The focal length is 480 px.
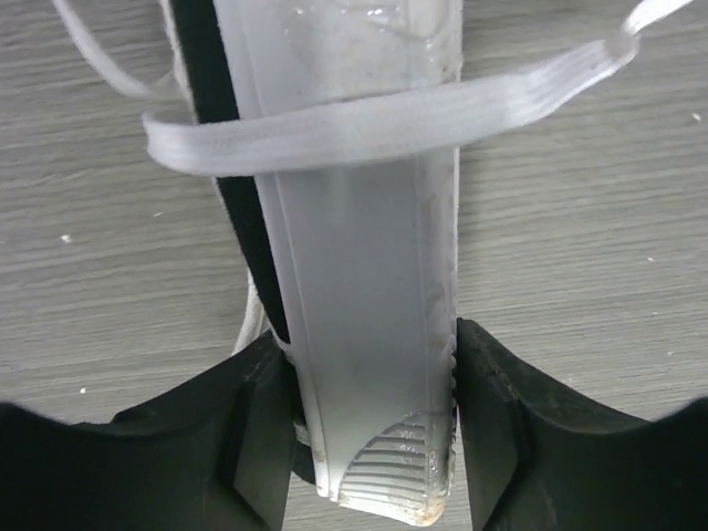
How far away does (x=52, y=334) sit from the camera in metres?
0.201

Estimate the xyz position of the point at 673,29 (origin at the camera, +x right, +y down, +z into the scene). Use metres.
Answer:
(0.099, -0.073, 0.140)

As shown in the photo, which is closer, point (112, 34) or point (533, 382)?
point (533, 382)

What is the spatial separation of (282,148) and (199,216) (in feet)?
0.309

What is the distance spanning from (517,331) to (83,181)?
0.172 meters

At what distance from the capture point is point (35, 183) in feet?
0.563

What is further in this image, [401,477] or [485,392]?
[401,477]

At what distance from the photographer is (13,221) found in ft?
0.587

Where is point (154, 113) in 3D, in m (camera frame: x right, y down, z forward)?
(-0.064, -0.049, 0.159)

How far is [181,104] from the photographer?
0.514 feet

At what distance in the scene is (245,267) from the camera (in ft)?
0.603

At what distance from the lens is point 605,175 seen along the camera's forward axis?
16.2 cm

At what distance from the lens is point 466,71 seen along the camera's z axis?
0.488 ft

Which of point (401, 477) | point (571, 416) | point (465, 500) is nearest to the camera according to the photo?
point (571, 416)

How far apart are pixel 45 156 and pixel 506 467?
172 mm

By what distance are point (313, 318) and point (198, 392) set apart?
3.1 cm

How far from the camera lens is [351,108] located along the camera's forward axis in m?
0.087

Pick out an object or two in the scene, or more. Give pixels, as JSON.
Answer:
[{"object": "flat white lace", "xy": [381, 116]}]
